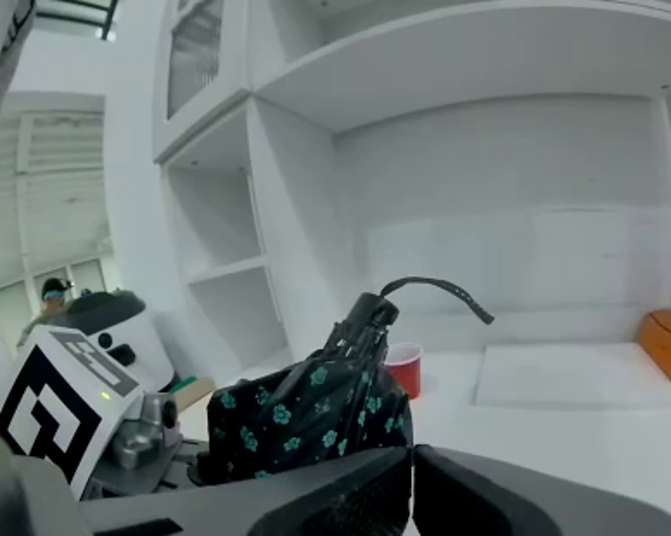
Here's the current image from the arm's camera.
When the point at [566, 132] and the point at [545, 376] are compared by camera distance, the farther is the point at [566, 132].
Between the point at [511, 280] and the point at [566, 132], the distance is 0.328 meters.
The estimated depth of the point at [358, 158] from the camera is 0.603 meters.
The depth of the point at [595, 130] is 0.327 meters.
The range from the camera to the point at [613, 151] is 0.312 meters.
